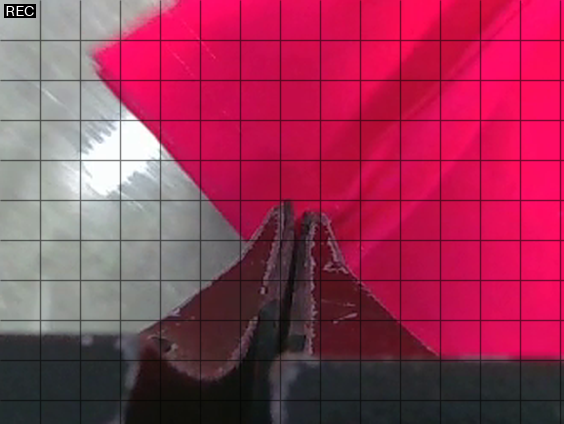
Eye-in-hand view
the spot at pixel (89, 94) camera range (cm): 19.0
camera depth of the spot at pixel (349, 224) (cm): 19.3
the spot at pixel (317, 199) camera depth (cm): 19.5
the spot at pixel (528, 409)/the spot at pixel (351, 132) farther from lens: spot at pixel (351, 132)
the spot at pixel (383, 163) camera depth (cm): 19.2
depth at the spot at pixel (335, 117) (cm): 19.2
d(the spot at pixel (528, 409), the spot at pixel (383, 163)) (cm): 16.3
